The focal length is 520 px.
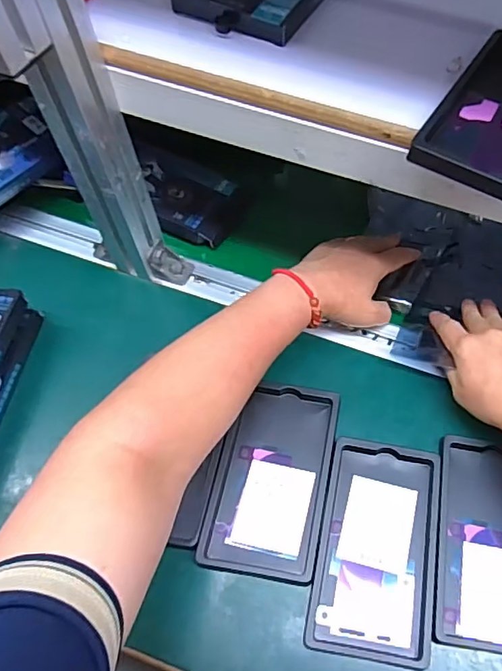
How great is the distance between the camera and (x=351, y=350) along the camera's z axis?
1.705 ft

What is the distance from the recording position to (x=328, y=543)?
419mm

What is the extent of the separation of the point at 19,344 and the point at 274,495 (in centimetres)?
27.5

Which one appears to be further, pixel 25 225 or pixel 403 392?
pixel 25 225

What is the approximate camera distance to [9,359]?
1.675 feet

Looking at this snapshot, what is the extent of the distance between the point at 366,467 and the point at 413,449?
0.148 ft

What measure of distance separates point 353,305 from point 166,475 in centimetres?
22.8

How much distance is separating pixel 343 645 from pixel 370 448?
0.492 ft

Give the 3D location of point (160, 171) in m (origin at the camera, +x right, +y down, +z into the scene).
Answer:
(-0.098, -0.187, 0.612)

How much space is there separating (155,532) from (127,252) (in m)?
0.295

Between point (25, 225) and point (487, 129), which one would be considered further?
point (25, 225)

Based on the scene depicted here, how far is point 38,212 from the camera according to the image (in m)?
0.638

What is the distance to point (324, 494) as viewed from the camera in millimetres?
438

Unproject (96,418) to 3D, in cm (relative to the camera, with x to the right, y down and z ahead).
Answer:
(-9.4, 5.3, 35.1)

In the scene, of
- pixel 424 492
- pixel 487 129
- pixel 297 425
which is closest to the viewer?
pixel 487 129

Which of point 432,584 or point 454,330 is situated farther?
point 454,330

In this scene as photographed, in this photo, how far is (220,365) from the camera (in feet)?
1.262

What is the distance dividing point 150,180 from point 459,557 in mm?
491

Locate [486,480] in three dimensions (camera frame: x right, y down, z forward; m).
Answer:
(0.208, 0.127, 0.432)

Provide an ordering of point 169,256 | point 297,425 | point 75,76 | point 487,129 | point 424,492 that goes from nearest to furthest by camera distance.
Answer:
1. point 487,129
2. point 75,76
3. point 424,492
4. point 297,425
5. point 169,256

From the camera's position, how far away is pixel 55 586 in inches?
10.30

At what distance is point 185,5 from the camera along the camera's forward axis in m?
0.405

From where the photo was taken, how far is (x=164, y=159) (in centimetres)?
62.7
